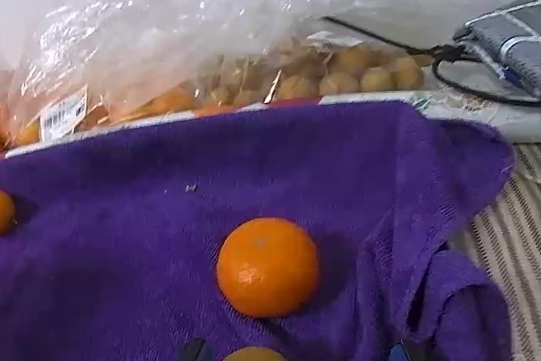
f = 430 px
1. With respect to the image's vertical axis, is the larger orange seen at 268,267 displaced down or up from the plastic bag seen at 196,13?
down
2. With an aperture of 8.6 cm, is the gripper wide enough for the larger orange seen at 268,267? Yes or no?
yes
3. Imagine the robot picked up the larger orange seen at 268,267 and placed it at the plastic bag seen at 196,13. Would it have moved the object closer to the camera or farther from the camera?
farther
